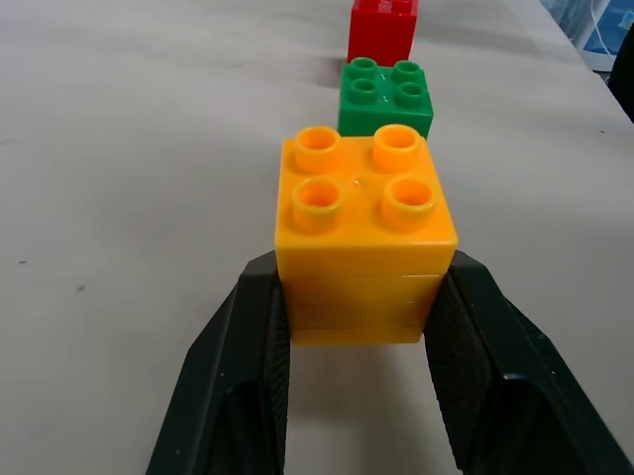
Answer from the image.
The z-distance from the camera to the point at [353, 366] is ten centimetres.
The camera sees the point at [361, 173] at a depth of eight centimetres.
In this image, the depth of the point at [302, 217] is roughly seven centimetres.
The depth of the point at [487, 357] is six centimetres.
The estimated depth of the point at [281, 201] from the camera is eight centimetres.
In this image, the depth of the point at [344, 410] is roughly nine centimetres.
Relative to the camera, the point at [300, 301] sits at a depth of eight centimetres.
